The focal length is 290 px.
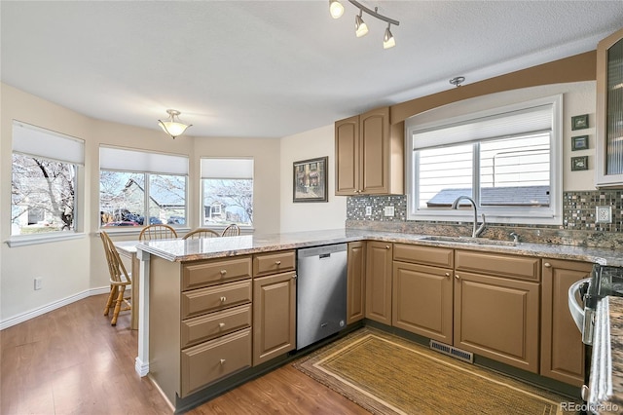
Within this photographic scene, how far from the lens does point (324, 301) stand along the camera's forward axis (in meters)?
2.44

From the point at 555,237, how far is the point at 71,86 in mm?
4437

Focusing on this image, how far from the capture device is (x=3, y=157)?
9.22ft

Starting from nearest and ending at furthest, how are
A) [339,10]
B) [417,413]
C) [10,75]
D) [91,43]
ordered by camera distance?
[339,10] < [417,413] < [91,43] < [10,75]

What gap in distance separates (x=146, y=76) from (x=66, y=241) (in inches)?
93.4

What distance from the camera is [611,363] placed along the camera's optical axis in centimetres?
47

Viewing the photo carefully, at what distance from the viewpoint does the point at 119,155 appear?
13.6ft

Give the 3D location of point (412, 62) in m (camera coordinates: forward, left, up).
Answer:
(2.26, -0.78, 1.11)

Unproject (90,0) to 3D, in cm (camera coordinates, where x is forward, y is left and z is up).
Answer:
(163, 123, 115)

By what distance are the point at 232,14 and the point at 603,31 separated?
2300 millimetres

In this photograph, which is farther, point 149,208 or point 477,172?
point 149,208

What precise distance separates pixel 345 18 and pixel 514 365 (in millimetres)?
2510

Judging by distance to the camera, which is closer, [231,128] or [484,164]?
[484,164]

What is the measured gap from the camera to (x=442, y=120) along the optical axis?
297cm

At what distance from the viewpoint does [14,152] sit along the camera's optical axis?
116 inches

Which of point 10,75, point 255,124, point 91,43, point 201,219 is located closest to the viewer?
point 91,43

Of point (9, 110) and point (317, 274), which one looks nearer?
point (317, 274)

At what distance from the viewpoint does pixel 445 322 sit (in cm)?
230

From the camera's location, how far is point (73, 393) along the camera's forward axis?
1824mm

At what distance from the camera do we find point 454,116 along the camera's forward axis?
114 inches

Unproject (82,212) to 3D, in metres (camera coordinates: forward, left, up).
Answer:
(3.76, 2.94, -0.07)

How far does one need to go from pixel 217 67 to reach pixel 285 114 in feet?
4.18

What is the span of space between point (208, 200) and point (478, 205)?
12.7 feet
